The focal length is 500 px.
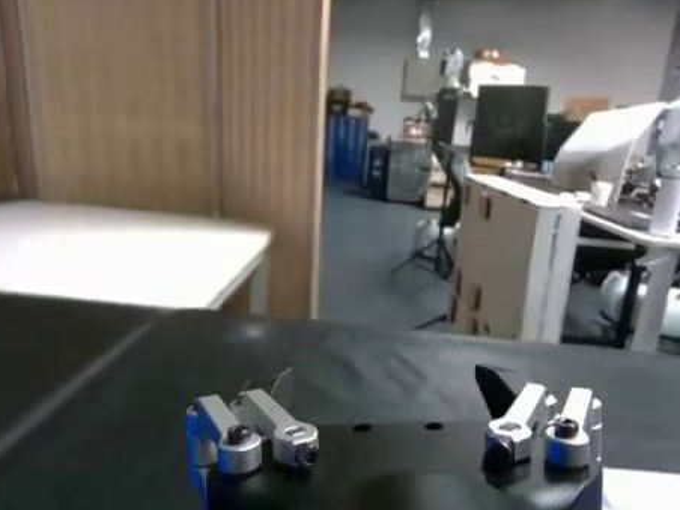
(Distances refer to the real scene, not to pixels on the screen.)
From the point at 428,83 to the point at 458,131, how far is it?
398.1cm

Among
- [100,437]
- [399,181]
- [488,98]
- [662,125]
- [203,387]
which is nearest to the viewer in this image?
[100,437]

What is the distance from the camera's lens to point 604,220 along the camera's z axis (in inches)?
59.83

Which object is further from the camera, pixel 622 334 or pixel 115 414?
pixel 622 334

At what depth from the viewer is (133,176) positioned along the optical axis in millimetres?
1441

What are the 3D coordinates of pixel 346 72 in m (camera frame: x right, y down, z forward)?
(0.098, -2.465, 6.730)

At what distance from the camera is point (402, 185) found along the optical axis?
6.277 metres

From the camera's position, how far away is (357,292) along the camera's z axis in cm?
311.1

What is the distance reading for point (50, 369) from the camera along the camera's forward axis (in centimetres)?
50.6

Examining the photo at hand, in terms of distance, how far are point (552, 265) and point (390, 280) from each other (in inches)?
85.57

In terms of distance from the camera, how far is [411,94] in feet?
22.163

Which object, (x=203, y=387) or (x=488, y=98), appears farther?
(x=488, y=98)

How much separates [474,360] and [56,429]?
421 millimetres

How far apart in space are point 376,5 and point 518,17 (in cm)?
188.2

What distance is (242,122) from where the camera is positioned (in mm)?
1311

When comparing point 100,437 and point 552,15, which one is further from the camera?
point 552,15

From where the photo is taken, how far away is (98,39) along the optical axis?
52.76 inches

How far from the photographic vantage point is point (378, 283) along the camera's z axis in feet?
10.791

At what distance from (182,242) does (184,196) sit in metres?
0.488

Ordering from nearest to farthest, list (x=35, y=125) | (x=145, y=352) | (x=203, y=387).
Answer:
(x=203, y=387) < (x=145, y=352) < (x=35, y=125)

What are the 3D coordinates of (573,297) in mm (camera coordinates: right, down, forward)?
(1592, 286, 3270)

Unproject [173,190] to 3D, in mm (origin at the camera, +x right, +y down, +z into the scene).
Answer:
(-480, -187, 1461)

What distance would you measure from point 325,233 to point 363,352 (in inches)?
153.52
